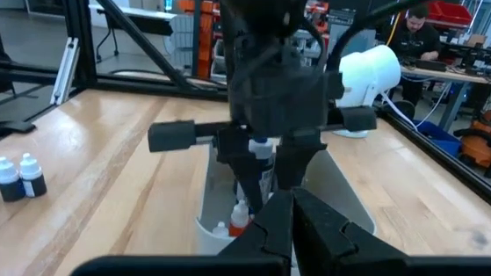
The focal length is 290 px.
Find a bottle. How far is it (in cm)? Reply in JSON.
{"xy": [30, 169], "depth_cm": 30.1}
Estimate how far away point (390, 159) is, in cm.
52.6
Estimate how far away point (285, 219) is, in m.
0.076
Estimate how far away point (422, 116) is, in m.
3.176
